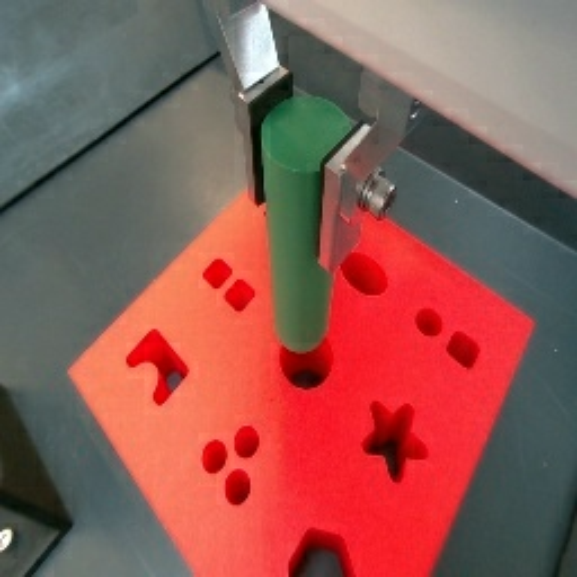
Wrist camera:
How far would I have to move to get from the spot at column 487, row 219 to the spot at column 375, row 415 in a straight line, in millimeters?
223 mm
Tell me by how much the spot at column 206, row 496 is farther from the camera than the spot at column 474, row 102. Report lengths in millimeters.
132 mm
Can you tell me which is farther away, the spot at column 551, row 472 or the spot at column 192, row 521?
the spot at column 551, row 472
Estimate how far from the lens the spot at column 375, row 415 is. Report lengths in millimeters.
226 mm
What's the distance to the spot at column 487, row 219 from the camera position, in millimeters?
350 mm
